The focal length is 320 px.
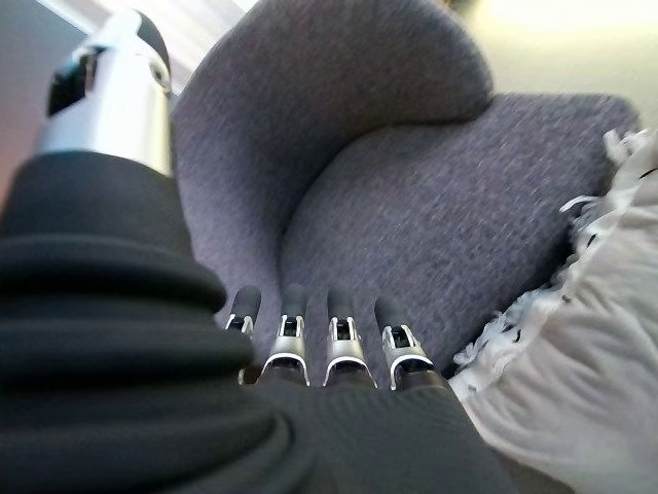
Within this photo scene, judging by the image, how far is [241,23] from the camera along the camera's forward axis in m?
0.77

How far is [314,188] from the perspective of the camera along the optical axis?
2.878 feet

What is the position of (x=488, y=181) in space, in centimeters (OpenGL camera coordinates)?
(25.5, 6.0, -44.9)

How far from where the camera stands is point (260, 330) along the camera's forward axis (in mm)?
602

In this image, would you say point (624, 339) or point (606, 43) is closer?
point (624, 339)

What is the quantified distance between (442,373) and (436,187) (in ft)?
0.88

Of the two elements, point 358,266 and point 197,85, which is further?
point 197,85

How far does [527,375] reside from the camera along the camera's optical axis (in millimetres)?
340

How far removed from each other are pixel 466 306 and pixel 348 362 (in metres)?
0.36

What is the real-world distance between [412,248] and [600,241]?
0.21m

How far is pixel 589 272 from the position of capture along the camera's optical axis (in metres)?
0.34

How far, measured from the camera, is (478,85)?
20.29 inches

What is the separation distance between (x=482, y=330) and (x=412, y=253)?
131 millimetres

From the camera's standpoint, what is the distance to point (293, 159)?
2.894 feet

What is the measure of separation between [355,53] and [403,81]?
109mm

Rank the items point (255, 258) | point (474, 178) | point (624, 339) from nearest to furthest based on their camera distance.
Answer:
1. point (624, 339)
2. point (474, 178)
3. point (255, 258)

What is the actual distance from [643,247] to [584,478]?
0.24m

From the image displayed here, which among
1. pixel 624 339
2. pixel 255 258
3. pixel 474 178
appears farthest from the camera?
pixel 255 258

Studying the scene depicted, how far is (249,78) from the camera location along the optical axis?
2.622 feet

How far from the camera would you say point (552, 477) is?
330mm

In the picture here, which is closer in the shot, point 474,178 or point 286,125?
point 474,178

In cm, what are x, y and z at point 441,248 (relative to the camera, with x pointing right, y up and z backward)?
(19.1, -3.3, -44.9)

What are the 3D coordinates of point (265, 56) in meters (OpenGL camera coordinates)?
(-0.091, 0.394, -0.758)
